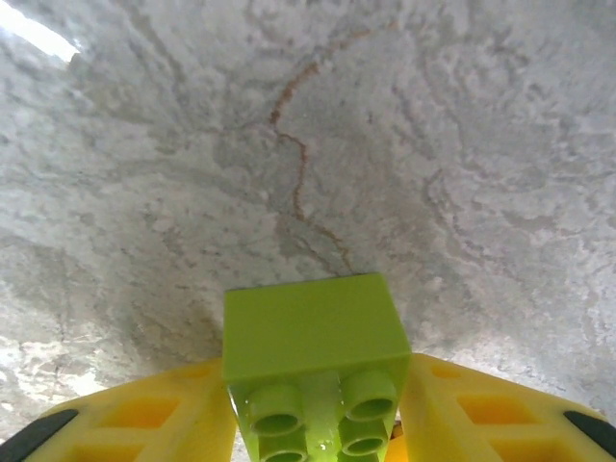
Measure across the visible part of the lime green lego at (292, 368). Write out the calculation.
Real size ≈ 3.3 cm
Edges: (223, 368), (407, 368)
Apparent size = 407 - 223 = 184 px
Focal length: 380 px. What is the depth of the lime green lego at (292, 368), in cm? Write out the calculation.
Distance = focal length · real size / apparent size = 380 · 3.3 / 184 = 6.8 cm
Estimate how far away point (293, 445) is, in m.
0.076
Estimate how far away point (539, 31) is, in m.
0.050
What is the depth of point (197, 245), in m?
0.065
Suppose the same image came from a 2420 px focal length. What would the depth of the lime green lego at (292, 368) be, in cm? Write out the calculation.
Distance = focal length · real size / apparent size = 2420 · 3.3 / 184 = 43.4 cm
